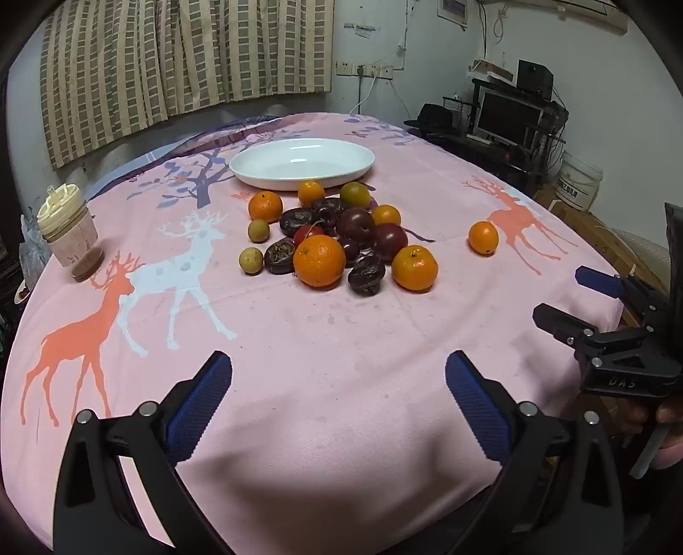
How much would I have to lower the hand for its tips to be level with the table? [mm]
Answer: 51
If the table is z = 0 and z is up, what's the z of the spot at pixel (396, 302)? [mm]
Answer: 0
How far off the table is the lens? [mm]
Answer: 167
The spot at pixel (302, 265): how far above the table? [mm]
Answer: 24
